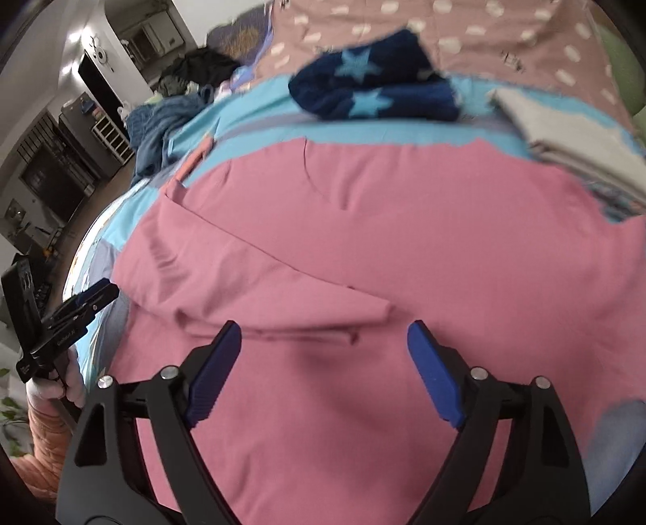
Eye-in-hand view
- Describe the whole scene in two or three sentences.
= A pink garment is spread over a bed, with one sleeve folded across it, and other fabrics and clothes lie around it. Black gripper jaws with blue pads reach in from the bottom edge, and another dark gripper device is held by a gloved hand at the left. The room behind, seen at a tilt, has pale walls and ceiling lights.
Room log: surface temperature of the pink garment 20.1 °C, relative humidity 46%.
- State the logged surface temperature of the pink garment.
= 20.1 °C
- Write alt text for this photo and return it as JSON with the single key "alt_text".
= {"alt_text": "Gripper's view of a pink garment with one sleeve folded in, laid on a bed among other fabrics, with a second gripper at the left."}
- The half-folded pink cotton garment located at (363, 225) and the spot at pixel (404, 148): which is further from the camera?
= spot at pixel (404, 148)
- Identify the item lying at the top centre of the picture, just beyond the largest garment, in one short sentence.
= It is a bunched-up piece of dark navy fabric with light blue stars on it.
